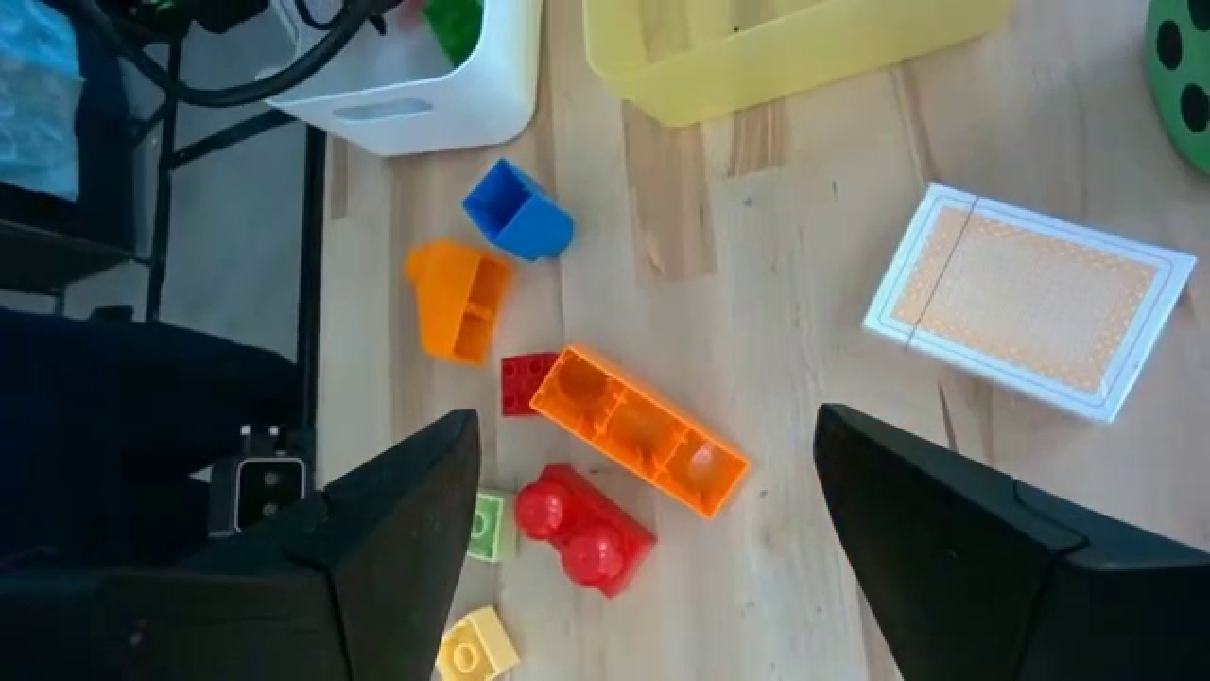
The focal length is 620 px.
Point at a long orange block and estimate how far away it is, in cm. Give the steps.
Location: (641, 430)
Edges: (548, 371), (732, 490)
Size in the image = sqrt((732 - 548)**2 + (490 - 371)**2) = 219 px
True size ~ 9.6 cm
Distance = focal length * true size / size in the image = 620 * 9.6 / 219 = 27.2 cm
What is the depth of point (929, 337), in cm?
24.4
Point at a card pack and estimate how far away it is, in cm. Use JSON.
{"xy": [1031, 297], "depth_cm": 23.1}
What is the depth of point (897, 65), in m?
0.285
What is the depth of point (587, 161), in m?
0.348
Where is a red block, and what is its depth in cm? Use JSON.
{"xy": [583, 526], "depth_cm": 28.0}
